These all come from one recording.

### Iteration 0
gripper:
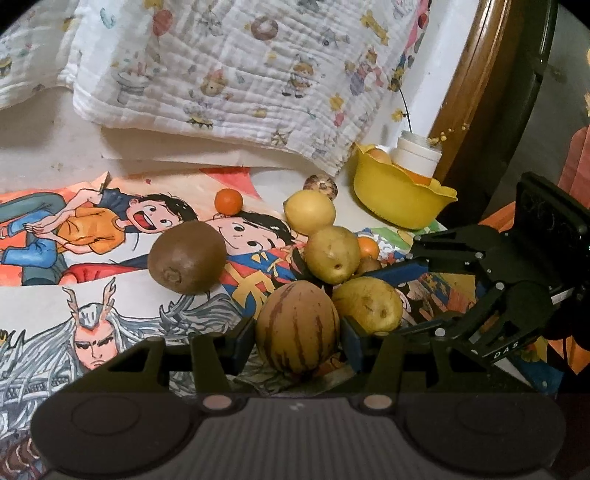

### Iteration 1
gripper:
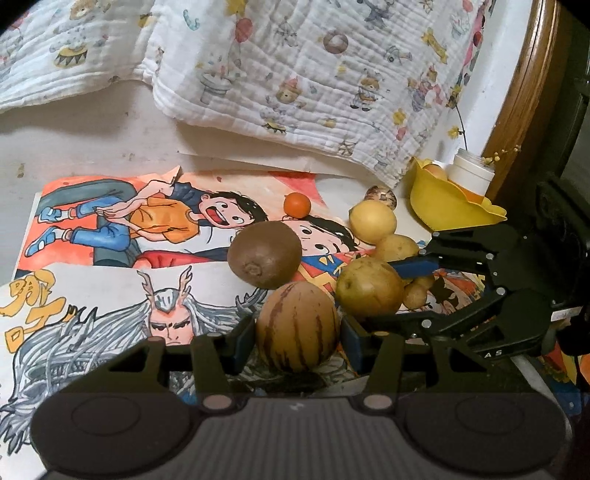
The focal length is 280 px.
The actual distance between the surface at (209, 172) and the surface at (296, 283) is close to 0.232 m.
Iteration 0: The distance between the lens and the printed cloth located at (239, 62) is 0.244 m.
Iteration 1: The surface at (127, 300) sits 0.160 m from the camera.
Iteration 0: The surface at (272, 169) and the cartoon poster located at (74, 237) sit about 0.307 m from each other.
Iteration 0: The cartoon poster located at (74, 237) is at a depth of 0.183 m.
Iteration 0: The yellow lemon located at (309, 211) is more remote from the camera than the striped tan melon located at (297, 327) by 0.168 m.
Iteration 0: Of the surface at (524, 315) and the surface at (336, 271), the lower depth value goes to the surface at (524, 315).
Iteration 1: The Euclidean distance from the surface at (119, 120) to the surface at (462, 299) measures 0.467 m.
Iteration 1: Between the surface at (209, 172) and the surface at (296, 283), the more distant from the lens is the surface at (209, 172).
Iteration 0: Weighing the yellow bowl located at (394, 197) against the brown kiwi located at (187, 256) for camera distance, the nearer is the brown kiwi.
